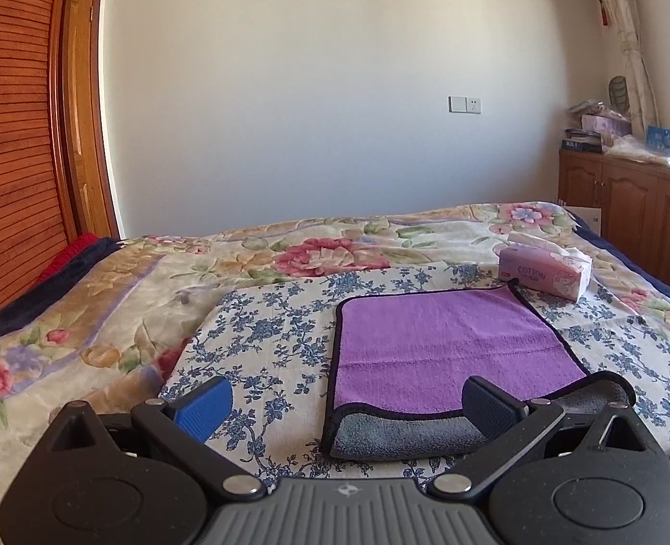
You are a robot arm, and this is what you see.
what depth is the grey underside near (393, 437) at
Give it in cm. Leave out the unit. 26.1
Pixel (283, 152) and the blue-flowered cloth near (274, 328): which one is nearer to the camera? blue-flowered cloth near (274, 328)
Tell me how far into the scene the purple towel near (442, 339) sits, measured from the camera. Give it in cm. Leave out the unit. 41.3
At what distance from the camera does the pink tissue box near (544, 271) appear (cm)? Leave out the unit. 50.3
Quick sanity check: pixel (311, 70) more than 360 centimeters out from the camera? no
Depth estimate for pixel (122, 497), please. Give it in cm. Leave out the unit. 4.7
